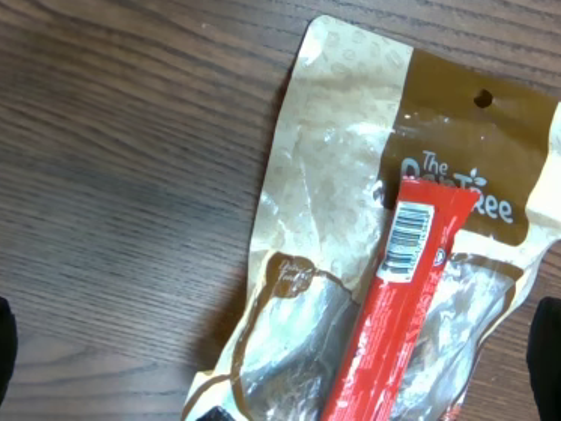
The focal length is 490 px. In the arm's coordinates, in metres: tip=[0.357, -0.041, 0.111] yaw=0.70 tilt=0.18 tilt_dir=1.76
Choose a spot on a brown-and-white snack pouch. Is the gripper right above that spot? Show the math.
Brown-and-white snack pouch: at (391, 113)
Where the gripper would land: (239, 147)
Error right in the image ≈ 0.061 m
Error up in the image ≈ 0.017 m
Image right, in the arm's axes = (cos(yaw), sin(yaw)) = (cos(0.70), sin(0.70)) = (0.765, 0.644)
Image up, in the arm's axes = (-sin(yaw), cos(yaw)) = (-0.644, 0.765)
Move = error right × image right + error up × image up = 0.061 × (0.765, 0.644) + 0.017 × (-0.644, 0.765) = (0.036, 0.052) m
New position = tip + move = (0.357, -0.041) + (0.036, 0.052) = (0.393, 0.011) m
Distance to move = √(0.036² + 0.052²) = 0.063 m
Lined up (within 0.02 m)? 0.063 ≥ 0.02, so no
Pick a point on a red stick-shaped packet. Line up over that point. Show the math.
Red stick-shaped packet: at (435, 205)
Where the gripper would land: (239, 147)
Error right in the image ≈ 0.075 m
Error up in the image ≈ -0.015 m
Image right, in the arm's axes = (cos(yaw), sin(yaw)) = (cos(0.70), sin(0.70)) = (0.765, 0.644)
Image up, in the arm's axes = (-sin(yaw), cos(yaw)) = (-0.644, 0.765)
Move = error right × image right + error up × image up = 0.075 × (0.765, 0.644) + (-0.015) × (-0.644, 0.765) = (0.067, 0.037) m
New position = tip + move = (0.357, -0.041) + (0.067, 0.037) = (0.424, -0.004) m
Distance to move = √(0.067² + 0.037²) = 0.077 m
Already lined up (within 0.02 m)? 0.077 ≥ 0.02, so no
